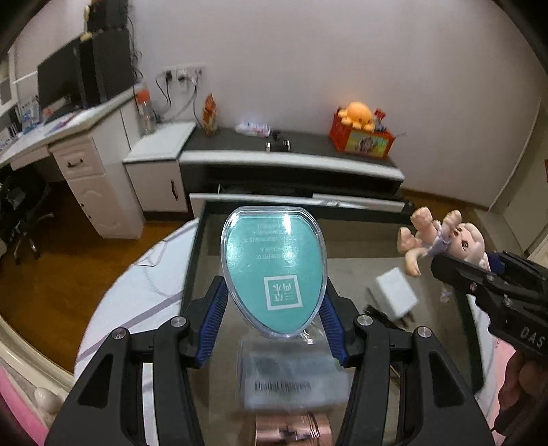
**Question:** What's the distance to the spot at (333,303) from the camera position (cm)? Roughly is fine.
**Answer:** 9 centimeters

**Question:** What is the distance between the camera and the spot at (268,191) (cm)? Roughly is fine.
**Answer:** 102 centimeters

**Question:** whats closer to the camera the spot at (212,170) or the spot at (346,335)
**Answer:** the spot at (346,335)

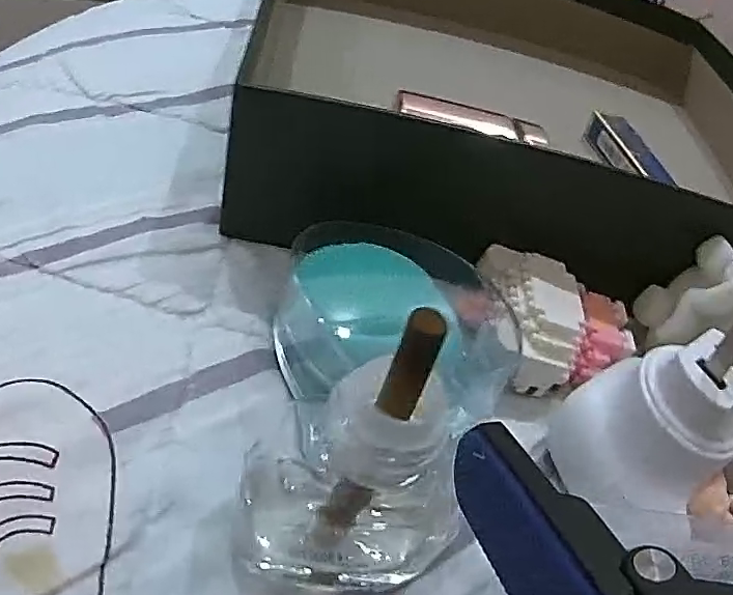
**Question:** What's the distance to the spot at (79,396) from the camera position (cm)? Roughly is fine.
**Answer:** 14 centimeters

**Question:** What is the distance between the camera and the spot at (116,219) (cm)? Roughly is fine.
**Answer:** 19 centimeters

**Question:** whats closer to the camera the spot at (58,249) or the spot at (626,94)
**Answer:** the spot at (58,249)

